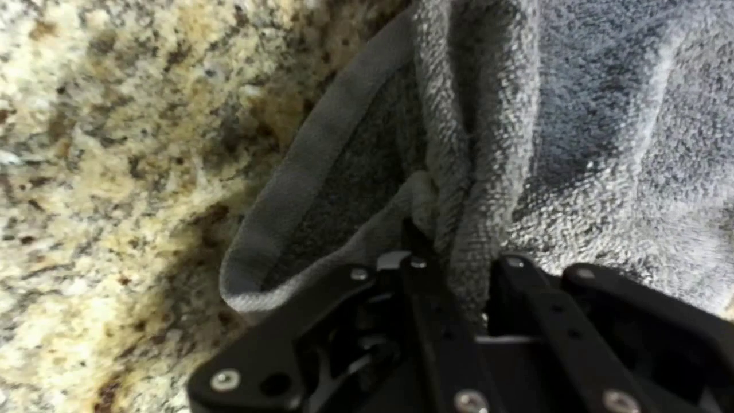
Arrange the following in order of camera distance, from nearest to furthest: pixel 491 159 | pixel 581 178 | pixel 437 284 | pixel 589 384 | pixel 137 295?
pixel 589 384, pixel 437 284, pixel 491 159, pixel 581 178, pixel 137 295

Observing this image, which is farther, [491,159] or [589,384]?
[491,159]

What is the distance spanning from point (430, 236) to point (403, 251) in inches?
0.42

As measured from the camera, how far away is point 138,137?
17.6 cm

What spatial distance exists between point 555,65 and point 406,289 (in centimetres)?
12.6

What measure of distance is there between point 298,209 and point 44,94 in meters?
0.108

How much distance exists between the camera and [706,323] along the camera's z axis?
100 mm

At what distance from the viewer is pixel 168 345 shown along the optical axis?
0.641 ft

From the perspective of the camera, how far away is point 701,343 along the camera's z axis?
95mm

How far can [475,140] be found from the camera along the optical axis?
0.463ft

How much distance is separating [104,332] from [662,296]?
0.213 m

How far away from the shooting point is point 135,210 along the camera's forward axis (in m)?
0.181

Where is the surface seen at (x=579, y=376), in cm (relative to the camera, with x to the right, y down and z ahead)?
(3.8, 3.0, 7.6)

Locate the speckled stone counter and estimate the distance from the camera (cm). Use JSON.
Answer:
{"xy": [115, 172], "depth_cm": 17.6}

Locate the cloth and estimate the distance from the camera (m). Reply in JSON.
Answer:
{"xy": [492, 143], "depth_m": 0.135}

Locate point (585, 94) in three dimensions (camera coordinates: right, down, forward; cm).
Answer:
(9.0, -4.7, 17.5)

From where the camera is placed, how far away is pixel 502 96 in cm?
13.6

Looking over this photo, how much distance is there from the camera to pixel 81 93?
16.8 centimetres

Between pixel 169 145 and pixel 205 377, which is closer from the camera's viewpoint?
pixel 205 377
